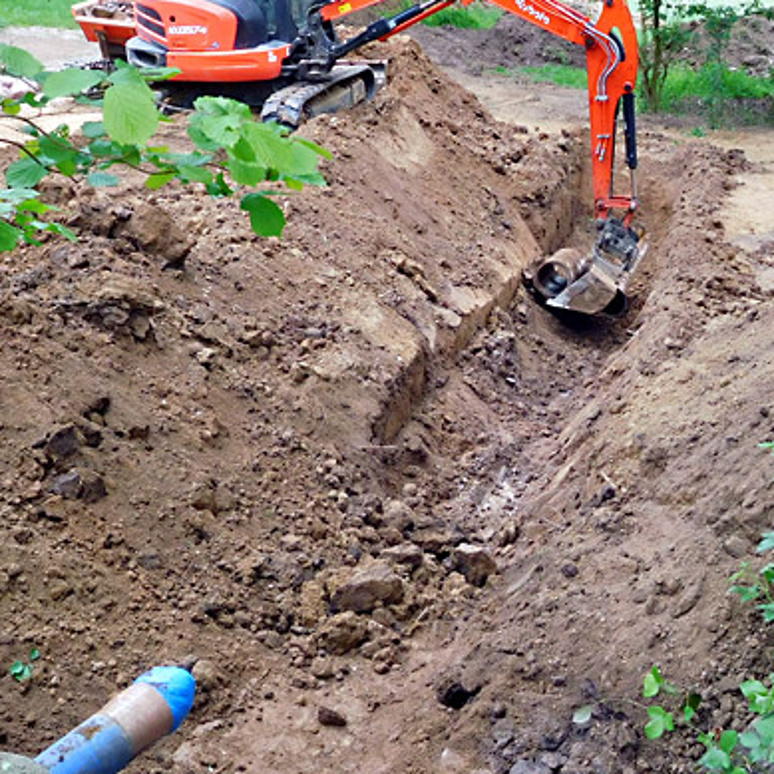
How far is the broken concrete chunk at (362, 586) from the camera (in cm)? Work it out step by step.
Edges: (329, 600), (401, 576)
True span ≈ 39.3 cm
Apparent span = √((401 - 329)² + (600 - 576)²) = 76 px
Focal length ≈ 1200 px
Depth = focal length · true span / apparent span = 1200 · 39.3 / 76 = 620.5 cm
